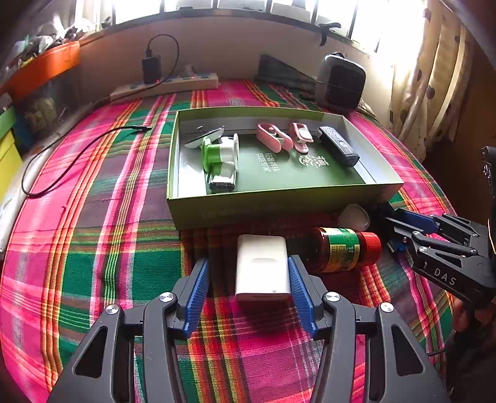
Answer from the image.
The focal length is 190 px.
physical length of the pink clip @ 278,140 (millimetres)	47
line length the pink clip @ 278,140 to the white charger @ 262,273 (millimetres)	149
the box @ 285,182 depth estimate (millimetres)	184
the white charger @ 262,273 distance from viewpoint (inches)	4.2
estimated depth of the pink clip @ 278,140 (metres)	0.199
